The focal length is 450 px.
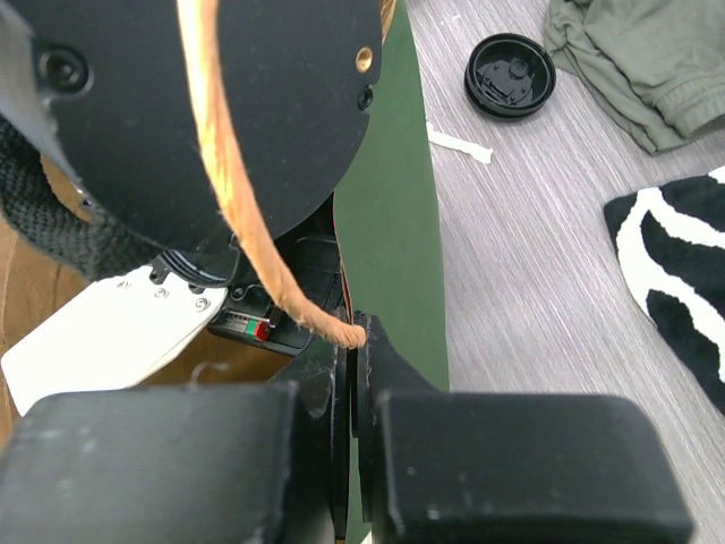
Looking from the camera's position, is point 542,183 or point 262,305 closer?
point 262,305

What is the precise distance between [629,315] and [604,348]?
40mm

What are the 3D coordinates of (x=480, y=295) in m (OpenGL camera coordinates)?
(0.110, -0.022, -0.419)

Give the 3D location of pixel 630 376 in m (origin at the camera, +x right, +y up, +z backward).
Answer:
(0.237, -0.094, -0.392)

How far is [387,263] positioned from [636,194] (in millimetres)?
353

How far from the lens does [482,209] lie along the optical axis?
0.442m

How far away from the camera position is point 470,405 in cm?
3.4

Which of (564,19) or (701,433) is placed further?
(564,19)

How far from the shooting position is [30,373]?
145 mm

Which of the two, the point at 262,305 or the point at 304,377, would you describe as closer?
the point at 304,377

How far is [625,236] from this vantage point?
0.415 meters

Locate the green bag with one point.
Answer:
[391,227]

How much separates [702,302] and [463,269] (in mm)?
200

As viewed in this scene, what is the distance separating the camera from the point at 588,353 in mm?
399

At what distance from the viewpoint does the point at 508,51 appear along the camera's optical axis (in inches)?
18.18

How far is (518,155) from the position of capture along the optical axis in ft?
1.492

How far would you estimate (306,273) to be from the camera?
17.4cm

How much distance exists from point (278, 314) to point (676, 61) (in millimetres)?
501
